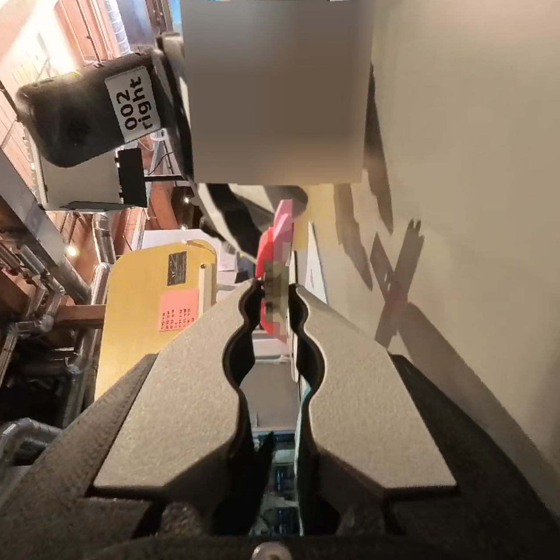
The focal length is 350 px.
**Is pixel (15, 24) further away from the camera than pixel (442, 557)? Reply YES or NO.**
YES

**Depth reading at pixel (372, 450)? In cm, please. Roughly is fine.**
7 centimetres

**How far do you reckon pixel (372, 450) is from pixel (442, 557)? In cm, please. Roughly is fine.**
2 centimetres

**Determine the distance from pixel (5, 390) to pixel (531, 336). In cm, please. Roughly is fine.**
421 centimetres

**Say which is more distant from the camera: pixel (531, 336) or pixel (5, 390).**
Pixel (5, 390)

**Not the pixel distance, the real one: how far is pixel (15, 24) from pixel (477, 352)? In cm, please. Roughly is fine.**
540 centimetres

**From where this photo was taken, how far away is pixel (57, 219)? In cm, please. Roughly is fine.**
432 centimetres

**Let me know the depth of pixel (477, 352). In cm, please. Roughly is fine.**
9 centimetres

